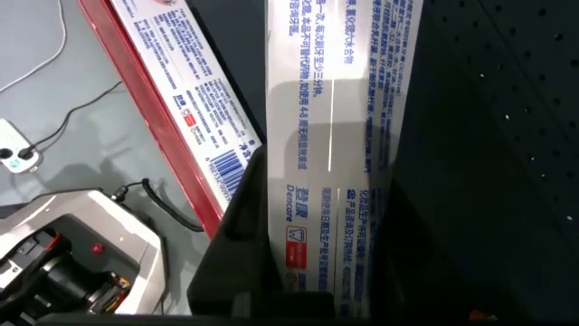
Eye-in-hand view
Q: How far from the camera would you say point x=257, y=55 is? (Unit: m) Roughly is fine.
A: 0.28 meters
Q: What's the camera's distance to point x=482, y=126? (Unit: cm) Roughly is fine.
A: 32 centimeters
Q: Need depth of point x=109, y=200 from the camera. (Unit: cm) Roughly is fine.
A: 85 centimeters
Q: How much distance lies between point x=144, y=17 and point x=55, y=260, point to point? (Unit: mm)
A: 885 millimeters
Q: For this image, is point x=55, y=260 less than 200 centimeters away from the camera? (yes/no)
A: Yes
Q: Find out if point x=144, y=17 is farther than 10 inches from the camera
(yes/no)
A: No
